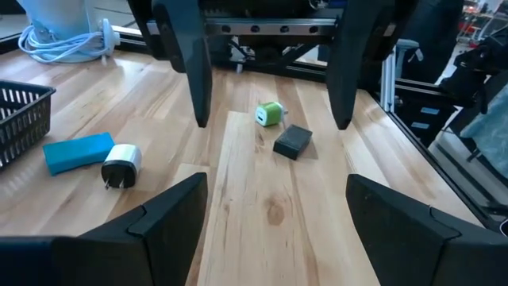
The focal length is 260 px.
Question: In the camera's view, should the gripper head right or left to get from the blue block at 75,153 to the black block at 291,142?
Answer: Right

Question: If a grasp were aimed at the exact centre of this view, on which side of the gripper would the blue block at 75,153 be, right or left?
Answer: Left

